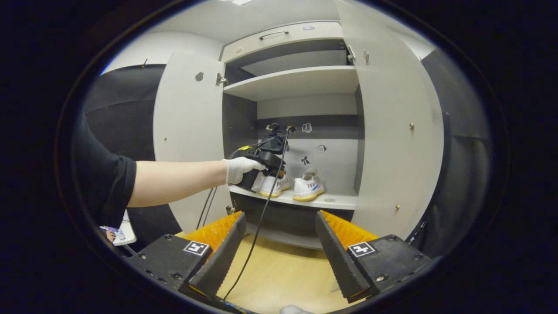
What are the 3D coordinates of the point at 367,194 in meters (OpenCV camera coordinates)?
(0.192, 0.085, 0.255)

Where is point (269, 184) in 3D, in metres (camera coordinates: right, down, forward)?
(-0.033, 0.087, 0.437)

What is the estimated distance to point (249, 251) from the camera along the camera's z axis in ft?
1.646

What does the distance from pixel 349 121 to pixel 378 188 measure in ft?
1.448

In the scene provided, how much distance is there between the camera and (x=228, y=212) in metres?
0.518

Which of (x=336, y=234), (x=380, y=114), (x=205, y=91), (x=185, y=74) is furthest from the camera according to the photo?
(x=205, y=91)

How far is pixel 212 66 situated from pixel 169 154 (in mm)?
403

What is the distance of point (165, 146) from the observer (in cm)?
28.9

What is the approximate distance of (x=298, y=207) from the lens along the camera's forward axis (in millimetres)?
719

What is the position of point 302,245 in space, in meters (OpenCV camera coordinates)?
(0.084, 0.357, 0.421)

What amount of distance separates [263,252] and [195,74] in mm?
857

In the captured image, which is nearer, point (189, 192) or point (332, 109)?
point (189, 192)

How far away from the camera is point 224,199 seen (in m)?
0.508

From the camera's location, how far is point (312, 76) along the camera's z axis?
36.0cm

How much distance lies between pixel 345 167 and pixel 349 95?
372 mm

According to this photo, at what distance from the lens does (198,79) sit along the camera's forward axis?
34.0 centimetres

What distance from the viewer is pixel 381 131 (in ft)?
0.602

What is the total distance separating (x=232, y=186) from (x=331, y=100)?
1.993 ft

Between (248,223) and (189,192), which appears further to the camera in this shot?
(248,223)

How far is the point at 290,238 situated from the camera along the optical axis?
18.35 inches

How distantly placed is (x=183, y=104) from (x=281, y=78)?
330mm

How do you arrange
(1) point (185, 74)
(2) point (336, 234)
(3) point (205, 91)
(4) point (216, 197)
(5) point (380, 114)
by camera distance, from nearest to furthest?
(2) point (336, 234) < (5) point (380, 114) < (1) point (185, 74) < (3) point (205, 91) < (4) point (216, 197)

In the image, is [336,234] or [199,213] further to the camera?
[199,213]
